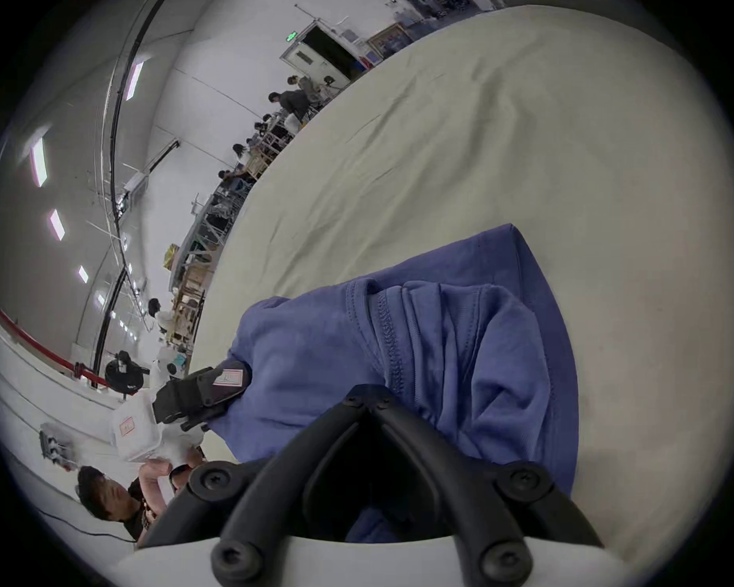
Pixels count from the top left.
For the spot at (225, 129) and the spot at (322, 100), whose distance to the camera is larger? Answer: The spot at (225, 129).
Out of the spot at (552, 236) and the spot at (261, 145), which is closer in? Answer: The spot at (552, 236).
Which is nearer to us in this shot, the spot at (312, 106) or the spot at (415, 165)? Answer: The spot at (415, 165).
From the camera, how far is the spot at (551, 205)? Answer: 0.09 meters.
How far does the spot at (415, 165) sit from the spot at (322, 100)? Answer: 5.74 meters.
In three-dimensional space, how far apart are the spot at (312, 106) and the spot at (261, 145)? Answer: 1.61 meters.
